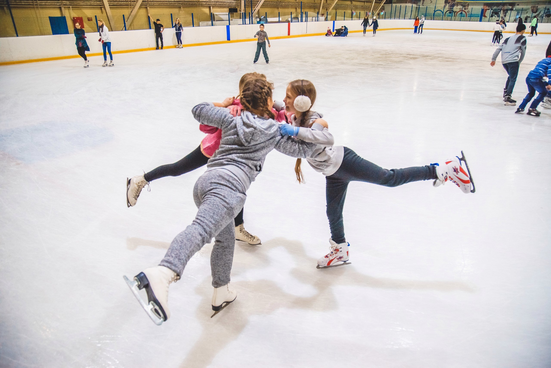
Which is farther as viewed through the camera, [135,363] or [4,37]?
[4,37]

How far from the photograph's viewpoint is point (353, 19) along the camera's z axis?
79.5ft

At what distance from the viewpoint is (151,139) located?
3576mm

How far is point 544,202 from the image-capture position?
2396mm

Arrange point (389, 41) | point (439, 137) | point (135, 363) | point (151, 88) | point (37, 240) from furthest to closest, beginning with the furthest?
1. point (389, 41)
2. point (151, 88)
3. point (439, 137)
4. point (37, 240)
5. point (135, 363)

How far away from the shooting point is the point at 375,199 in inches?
97.8

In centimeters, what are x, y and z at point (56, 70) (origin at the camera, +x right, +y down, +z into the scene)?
(-518, -268, 781)

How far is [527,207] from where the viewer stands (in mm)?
2342

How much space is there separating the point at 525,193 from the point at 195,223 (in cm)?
259

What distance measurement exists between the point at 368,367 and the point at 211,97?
4663 mm

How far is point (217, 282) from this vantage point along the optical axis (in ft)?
4.64

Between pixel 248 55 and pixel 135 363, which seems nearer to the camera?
pixel 135 363

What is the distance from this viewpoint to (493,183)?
2680mm

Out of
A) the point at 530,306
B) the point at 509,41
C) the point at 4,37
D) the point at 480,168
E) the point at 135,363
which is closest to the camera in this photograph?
the point at 135,363

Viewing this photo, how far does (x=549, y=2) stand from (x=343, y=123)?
108 feet

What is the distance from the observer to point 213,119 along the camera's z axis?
1310mm

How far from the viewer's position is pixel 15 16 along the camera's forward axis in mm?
11266

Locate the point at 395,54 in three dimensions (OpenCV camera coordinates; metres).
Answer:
(3.85, -4.15, 10.62)

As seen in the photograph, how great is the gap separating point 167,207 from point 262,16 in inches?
755

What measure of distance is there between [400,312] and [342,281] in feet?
0.99

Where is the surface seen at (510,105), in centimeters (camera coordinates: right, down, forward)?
(344, -114, 484)

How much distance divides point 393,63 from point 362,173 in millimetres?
8415

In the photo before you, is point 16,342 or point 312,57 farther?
point 312,57
